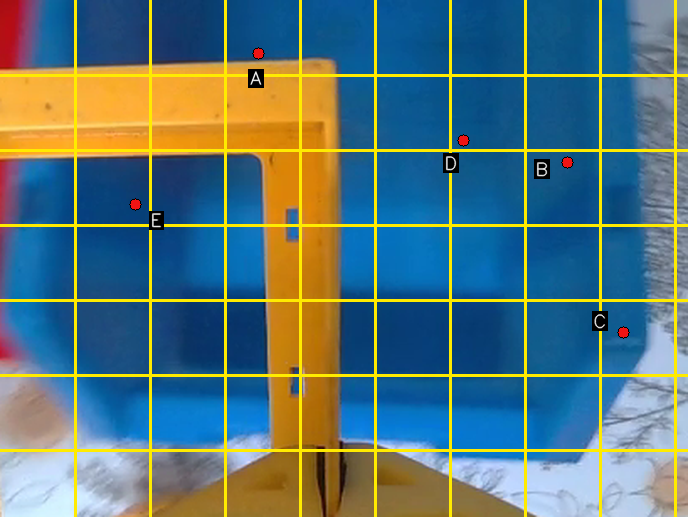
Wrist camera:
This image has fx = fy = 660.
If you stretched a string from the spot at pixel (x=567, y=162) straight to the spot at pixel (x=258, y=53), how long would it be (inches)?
My estimate is 5.8 in.
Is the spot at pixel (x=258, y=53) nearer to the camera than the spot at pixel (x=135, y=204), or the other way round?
The spot at pixel (x=135, y=204).
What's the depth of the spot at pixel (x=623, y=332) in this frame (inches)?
5.8 in or so.
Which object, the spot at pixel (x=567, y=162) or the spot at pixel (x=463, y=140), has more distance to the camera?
It's the spot at pixel (x=463, y=140).
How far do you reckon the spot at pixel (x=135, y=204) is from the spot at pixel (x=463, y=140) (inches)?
Around 5.2 in.
